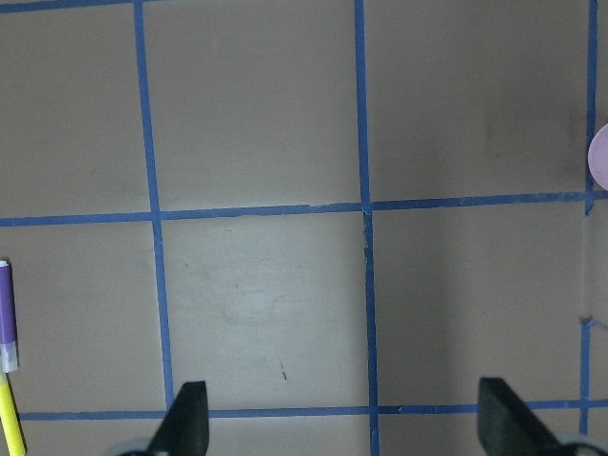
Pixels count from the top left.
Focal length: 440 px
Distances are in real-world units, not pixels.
Measured point to point, pixel x=167, y=326 and pixel x=335, y=68 are 352 millimetres apart.
The z-distance from the camera to pixel x=454, y=76 is 479 millimetres.
Weighing pixel x=502, y=389 against pixel x=551, y=33 for camera distance, the nearer is pixel x=502, y=389.
Pixel x=335, y=68 has a depth from the camera of 485 millimetres.
Pixel x=162, y=242 is at a depth of 514 millimetres.
